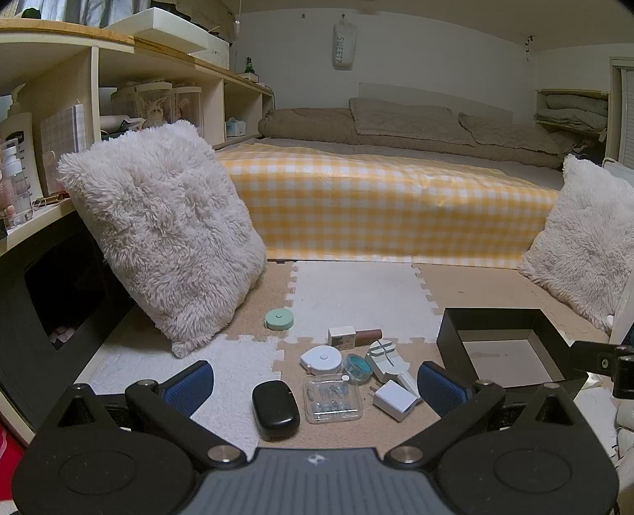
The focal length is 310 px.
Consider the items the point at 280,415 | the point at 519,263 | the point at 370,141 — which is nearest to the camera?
the point at 280,415

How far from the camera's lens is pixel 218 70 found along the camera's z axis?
0.877 metres

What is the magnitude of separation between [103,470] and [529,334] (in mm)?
600

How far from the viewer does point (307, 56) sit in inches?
68.66

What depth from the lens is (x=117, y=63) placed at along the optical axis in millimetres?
454

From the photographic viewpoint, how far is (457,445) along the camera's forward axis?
0.185 ft

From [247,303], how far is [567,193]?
2.664ft

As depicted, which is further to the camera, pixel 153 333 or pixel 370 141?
pixel 370 141

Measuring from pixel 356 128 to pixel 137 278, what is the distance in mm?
1528

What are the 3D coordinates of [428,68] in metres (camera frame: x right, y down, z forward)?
(0.755, -1.324, 1.738)

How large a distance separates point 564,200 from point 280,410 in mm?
794

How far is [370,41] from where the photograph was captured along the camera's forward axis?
5.514ft

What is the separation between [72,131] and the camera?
34.9 centimetres

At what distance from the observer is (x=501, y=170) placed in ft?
4.631

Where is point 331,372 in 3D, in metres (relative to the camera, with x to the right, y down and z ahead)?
(0.021, 0.159, 0.409)

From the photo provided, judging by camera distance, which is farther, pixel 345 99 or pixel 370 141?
pixel 345 99

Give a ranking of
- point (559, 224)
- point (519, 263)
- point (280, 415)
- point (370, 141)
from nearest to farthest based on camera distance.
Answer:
point (280, 415), point (559, 224), point (519, 263), point (370, 141)

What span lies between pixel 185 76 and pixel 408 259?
84.2 cm

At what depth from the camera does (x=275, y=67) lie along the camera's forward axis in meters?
1.781

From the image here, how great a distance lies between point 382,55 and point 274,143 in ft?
3.426

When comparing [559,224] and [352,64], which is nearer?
[559,224]

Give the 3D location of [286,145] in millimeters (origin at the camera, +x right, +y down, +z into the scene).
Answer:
(-152, -566, 1479)

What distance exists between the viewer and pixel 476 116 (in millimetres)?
1853
